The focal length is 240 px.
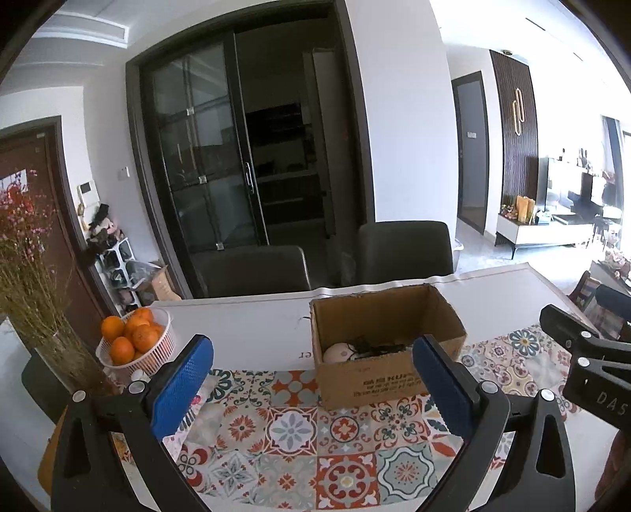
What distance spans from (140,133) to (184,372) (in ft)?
6.193

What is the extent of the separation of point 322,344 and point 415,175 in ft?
4.123

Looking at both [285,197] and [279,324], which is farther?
[285,197]

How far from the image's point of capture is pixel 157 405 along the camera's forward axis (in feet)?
0.199

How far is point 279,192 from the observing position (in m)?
3.234

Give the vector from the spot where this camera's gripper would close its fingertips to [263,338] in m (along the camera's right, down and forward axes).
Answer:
(-0.121, 0.140, 0.439)

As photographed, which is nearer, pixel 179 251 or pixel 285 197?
pixel 179 251

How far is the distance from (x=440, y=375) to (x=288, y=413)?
0.388 meters

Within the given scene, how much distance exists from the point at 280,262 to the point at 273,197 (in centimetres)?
272.0

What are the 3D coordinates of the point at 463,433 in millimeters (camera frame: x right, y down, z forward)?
(51, 55, 55)

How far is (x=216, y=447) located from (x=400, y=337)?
432mm

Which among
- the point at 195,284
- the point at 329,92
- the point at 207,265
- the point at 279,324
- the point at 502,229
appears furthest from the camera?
the point at 502,229

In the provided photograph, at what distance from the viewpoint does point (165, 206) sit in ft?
4.980

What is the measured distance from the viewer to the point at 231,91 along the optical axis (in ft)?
3.793

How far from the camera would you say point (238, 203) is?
1543 millimetres

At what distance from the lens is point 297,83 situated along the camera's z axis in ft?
8.286

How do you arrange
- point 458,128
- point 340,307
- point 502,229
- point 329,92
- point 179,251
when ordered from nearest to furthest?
point 340,307 < point 329,92 < point 179,251 < point 502,229 < point 458,128

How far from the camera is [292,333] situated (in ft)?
1.894

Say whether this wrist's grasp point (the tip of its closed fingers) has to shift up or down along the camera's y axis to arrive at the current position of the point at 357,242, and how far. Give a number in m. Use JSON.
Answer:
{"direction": "up", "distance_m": 0.126}

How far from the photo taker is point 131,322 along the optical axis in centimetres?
47.6

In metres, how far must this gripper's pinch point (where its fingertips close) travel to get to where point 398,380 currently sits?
0.284

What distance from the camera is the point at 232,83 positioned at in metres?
1.129

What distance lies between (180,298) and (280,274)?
1421 millimetres

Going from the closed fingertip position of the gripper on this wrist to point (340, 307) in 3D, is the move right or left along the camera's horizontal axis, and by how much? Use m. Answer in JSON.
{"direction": "right", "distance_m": 0.050}

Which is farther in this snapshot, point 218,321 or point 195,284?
point 195,284

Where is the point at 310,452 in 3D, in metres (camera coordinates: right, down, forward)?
(-0.004, 0.300, 0.311)

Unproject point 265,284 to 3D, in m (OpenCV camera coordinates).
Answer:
(-0.154, 0.056, 0.781)
